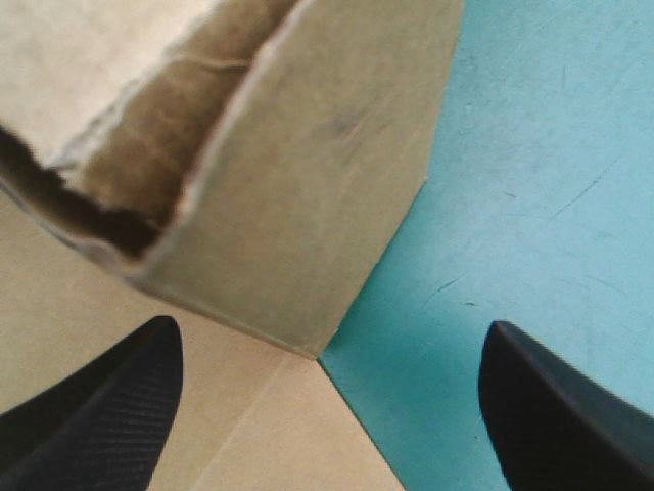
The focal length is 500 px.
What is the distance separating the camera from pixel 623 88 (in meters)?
0.241

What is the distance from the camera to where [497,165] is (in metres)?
0.245

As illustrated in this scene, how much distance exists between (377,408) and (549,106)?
0.543ft

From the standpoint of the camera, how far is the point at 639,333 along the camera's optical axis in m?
0.222

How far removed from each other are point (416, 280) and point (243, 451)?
0.381 ft

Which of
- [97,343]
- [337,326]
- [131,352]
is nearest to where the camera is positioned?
[131,352]

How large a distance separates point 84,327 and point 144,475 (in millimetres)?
189

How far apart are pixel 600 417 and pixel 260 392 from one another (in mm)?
190

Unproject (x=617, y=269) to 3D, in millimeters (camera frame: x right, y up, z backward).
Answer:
(130, -21, -228)

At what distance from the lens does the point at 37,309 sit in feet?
0.899

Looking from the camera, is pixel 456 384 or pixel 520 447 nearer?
pixel 520 447

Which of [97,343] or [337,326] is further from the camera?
[97,343]

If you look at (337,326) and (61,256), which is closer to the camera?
(337,326)

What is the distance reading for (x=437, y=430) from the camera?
23.0cm

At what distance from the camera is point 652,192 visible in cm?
23.1

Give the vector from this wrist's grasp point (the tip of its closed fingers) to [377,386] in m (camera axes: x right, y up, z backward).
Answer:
(0.023, -0.045, -0.115)

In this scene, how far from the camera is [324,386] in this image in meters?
0.242

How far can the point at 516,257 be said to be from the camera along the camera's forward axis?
0.775 feet

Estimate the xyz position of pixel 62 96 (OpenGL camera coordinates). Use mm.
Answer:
(-33, 16, -64)

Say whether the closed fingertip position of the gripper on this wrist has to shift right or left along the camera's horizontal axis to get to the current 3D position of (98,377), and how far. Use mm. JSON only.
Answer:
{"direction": "left", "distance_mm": 41}

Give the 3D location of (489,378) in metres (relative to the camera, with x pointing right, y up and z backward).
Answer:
(0.037, -0.036, -0.115)

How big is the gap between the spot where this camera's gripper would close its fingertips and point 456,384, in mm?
131

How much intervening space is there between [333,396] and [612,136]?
0.179m

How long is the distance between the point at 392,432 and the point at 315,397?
3.9 centimetres

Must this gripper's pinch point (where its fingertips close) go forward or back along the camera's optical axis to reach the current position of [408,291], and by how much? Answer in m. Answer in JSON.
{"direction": "forward", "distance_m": 0.120}

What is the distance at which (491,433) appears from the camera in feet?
0.377

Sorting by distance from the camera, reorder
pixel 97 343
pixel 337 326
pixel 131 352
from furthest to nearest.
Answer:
1. pixel 97 343
2. pixel 337 326
3. pixel 131 352
